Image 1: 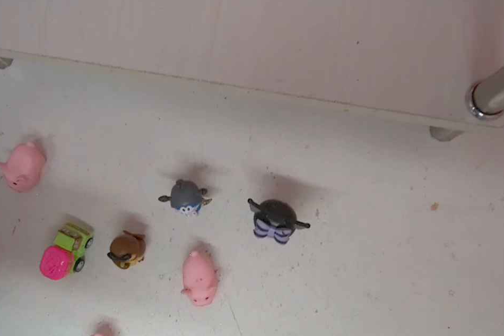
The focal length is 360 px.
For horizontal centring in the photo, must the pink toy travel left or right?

right

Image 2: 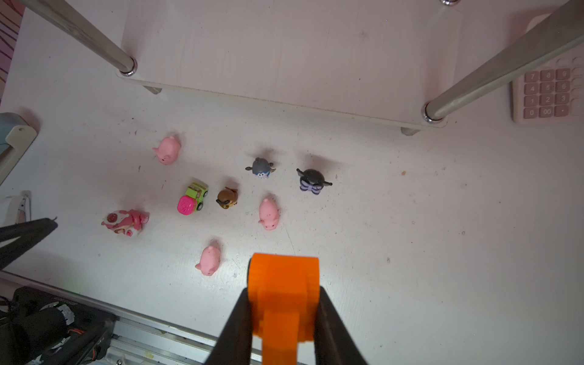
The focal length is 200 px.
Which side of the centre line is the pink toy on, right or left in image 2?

left

